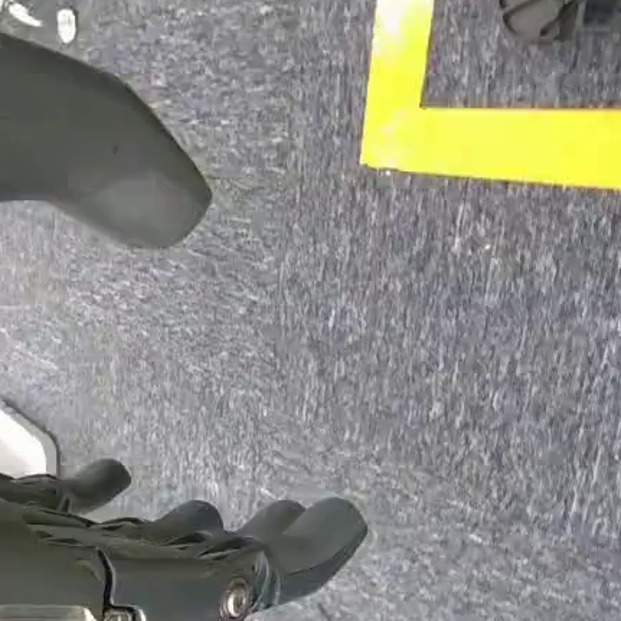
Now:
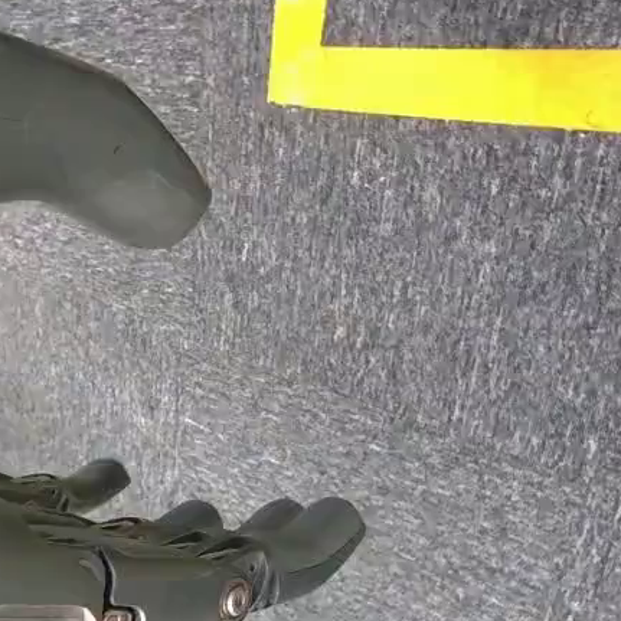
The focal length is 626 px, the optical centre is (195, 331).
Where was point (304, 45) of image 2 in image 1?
[402, 106]
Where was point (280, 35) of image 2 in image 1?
[374, 96]
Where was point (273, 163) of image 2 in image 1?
[364, 227]
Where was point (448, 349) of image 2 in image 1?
[565, 435]
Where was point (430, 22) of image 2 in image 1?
[545, 82]
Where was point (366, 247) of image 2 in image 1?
[468, 318]
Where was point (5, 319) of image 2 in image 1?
[79, 374]
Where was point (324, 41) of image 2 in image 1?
[424, 101]
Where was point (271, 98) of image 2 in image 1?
[364, 160]
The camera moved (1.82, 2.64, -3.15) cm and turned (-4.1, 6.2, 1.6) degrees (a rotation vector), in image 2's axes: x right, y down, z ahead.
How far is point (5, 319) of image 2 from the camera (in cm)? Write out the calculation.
Same point in image 1: (79, 374)
Lens distortion: small
Corrected for the turn = (79, 374) rotated by (4.1, -6.2, -1.6) degrees = (8, 334)
Disparity in y = 334 − 319 = 15 px
Pixels from centre = 334 − 331 = 3 px
Depth = (focal length × move down − pixels from centre × move ahead) ÷ disparity = (626 × 2.64 − 3 × (-3.15)) ÷ 15 = (1652.64 − (-9.45)) ÷ 15 = 1662.09 ÷ 15 = 110.8 cm
